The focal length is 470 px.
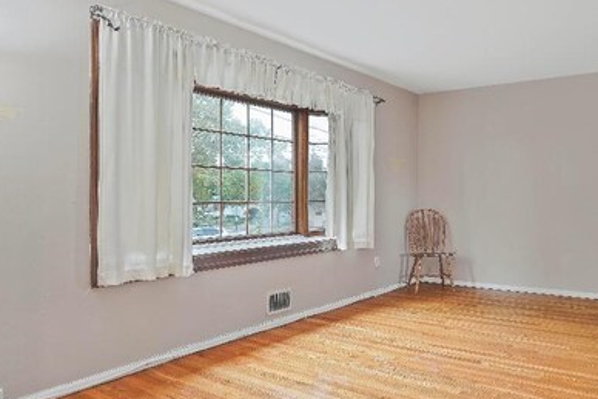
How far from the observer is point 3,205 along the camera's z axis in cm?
266

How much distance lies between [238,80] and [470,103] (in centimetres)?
315

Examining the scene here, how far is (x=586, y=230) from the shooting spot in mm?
4676

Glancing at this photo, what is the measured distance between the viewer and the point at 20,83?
272 cm

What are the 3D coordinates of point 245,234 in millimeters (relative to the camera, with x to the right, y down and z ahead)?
(-421, 296, 4069)

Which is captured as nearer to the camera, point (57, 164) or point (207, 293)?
point (57, 164)

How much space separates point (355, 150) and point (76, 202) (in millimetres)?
2678

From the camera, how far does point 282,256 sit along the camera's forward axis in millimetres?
4125

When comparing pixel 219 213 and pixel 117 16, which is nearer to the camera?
pixel 117 16

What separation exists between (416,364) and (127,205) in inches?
82.2

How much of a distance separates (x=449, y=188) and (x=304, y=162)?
2.18 m

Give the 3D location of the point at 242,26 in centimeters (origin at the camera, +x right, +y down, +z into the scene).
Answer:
(-42, -134, 375)

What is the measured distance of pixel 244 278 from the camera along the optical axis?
3837 mm

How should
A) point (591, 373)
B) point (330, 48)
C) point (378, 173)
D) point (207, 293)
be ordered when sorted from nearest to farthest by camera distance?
point (591, 373) → point (207, 293) → point (330, 48) → point (378, 173)

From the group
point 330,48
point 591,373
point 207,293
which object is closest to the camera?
point 591,373

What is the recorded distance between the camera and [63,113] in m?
2.87

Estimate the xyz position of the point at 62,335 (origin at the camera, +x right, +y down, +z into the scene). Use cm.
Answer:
(-128, 75, 286)

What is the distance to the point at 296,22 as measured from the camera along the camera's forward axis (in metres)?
3.63

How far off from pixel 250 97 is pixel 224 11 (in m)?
0.71

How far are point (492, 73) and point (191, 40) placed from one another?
125 inches

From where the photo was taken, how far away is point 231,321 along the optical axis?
3.75 m

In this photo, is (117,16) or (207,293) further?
(207,293)

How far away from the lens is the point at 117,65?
302cm
